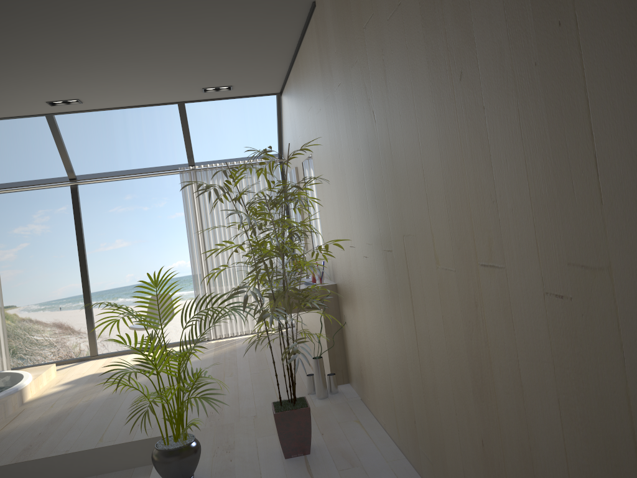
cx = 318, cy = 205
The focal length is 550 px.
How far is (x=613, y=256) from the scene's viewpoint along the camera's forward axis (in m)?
1.12

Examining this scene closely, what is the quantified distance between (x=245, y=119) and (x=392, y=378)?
14627mm

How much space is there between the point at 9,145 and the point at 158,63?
12.6 meters

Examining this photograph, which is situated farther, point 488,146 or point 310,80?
point 310,80

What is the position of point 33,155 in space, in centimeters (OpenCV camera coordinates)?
(-796, -140, 1536)

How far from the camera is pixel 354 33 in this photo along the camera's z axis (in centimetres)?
286

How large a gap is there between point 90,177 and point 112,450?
12.3ft

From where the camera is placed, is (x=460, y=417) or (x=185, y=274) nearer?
(x=460, y=417)

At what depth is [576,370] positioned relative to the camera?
129 centimetres

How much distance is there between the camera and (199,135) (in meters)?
16.8

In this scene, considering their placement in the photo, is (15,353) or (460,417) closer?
(460,417)

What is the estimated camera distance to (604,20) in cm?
106

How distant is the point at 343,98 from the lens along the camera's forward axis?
10.8ft

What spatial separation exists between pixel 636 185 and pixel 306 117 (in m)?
3.80

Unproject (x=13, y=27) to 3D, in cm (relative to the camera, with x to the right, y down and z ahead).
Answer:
(-195, -114, 353)

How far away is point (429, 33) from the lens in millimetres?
1898

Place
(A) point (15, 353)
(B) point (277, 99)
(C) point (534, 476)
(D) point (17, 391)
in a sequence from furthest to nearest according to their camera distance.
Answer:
(A) point (15, 353), (B) point (277, 99), (D) point (17, 391), (C) point (534, 476)

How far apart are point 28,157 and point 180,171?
10913 mm

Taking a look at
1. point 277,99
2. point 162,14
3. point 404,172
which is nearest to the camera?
point 404,172

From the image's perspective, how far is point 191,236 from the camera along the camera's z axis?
21.4 feet

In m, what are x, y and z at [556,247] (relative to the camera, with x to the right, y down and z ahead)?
(0.57, 0.10, 1.31)

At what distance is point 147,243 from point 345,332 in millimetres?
13367

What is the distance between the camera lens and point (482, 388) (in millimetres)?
1829
